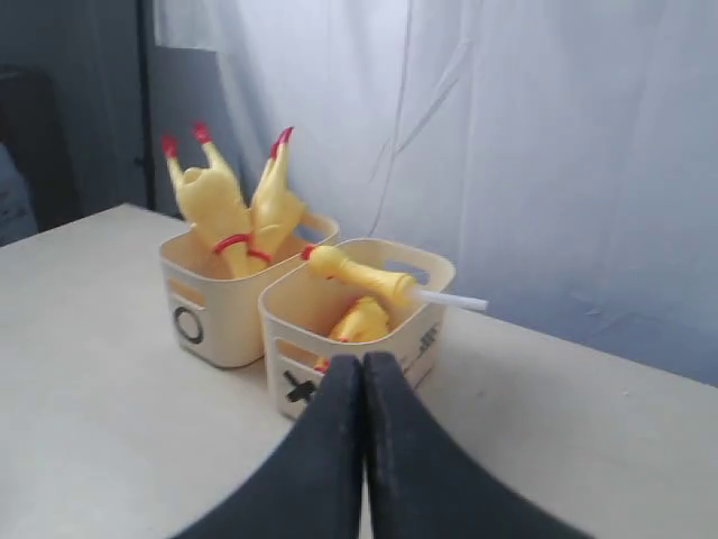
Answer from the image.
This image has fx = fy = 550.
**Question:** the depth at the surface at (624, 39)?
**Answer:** Around 73.7 cm.

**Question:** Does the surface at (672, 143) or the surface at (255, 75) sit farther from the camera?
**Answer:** It would be the surface at (255, 75).

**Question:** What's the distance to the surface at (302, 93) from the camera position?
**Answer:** Looks like 109.6 cm.

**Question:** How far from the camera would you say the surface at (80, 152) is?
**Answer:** Roughly 207.2 cm.

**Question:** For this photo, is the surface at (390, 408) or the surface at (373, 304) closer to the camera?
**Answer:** The surface at (390, 408) sits closer.

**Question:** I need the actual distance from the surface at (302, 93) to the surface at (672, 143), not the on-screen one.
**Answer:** roughly 65.6 cm

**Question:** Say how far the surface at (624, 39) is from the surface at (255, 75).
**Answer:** roughly 71.3 cm

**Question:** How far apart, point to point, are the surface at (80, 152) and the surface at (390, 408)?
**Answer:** Approximately 226.7 cm.

